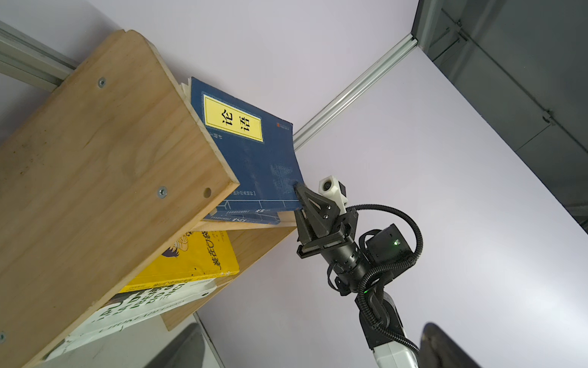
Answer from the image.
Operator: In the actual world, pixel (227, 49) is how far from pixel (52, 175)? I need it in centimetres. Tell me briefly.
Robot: The distance from pixel (227, 49) to pixel (52, 175) is 26 centimetres.
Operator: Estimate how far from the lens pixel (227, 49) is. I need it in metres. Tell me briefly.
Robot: The distance between the lens and pixel (227, 49) is 0.40 metres.
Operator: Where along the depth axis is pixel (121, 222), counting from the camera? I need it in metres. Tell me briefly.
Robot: Along the camera's viewing axis, pixel (121, 222) is 0.24 metres out.
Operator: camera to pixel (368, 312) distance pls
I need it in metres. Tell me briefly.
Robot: Pixel (368, 312) is at a depth of 0.38 metres.
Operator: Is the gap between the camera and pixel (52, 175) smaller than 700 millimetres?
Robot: yes
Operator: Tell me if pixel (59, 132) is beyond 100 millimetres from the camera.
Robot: yes
